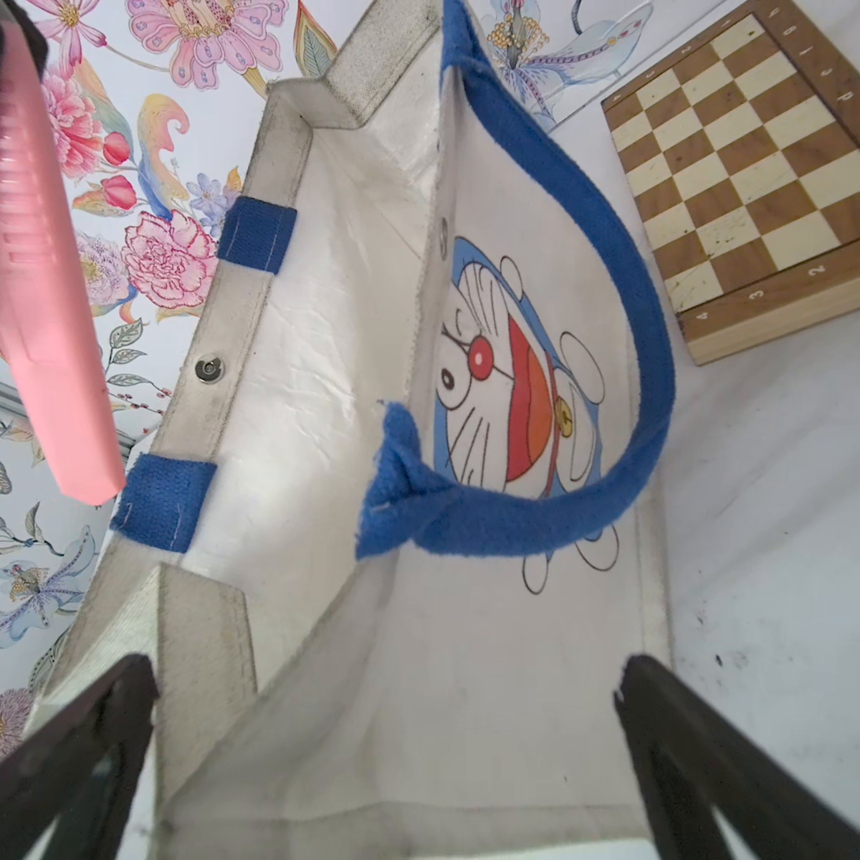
**Question:** Would the hand remain short of the slim pink plastic art knife following a 6 inches forward move along its axis?
1) Yes
2) No
**Answer:** 2

**Question:** Which way is the slim pink plastic art knife from the fingertips, left or right, and how far?
1) 4.2 inches left
2) 4.2 inches right
**Answer:** 1

**Question:** does the tool need to go right to center on the white canvas pouch
1) Yes
2) No
**Answer:** 2

**Question:** Ignoring left-right and up-down, how far ahead of the fingers along the approach axis is the white canvas pouch?
1) 5.1 inches
2) 7.4 inches
**Answer:** 2

**Question:** Camera frame question: should the TCP go up or down to point at the slim pink plastic art knife?
1) up
2) down
**Answer:** 1

